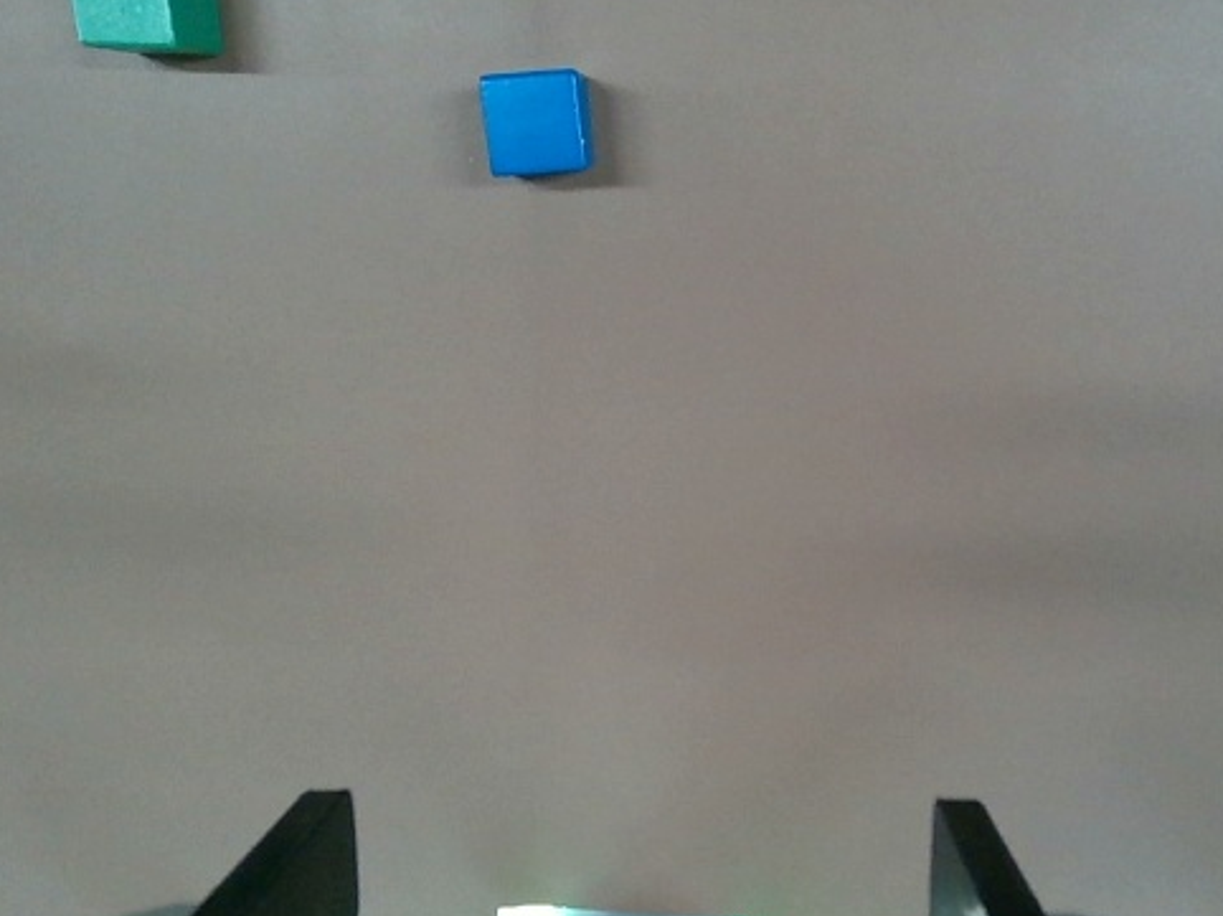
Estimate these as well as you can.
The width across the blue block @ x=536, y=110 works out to 0.05 m.
